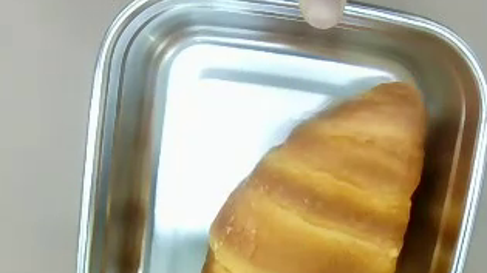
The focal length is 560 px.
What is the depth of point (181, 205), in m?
0.23
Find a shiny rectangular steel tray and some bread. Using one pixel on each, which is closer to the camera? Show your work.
Shiny rectangular steel tray: pixel (207, 67), depth ≈ 21.8 cm
Bread: pixel (305, 247), depth ≈ 18.7 cm
Comparison: 18.7 < 21.8
Answer: bread
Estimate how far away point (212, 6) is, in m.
0.18
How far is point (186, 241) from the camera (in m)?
0.24
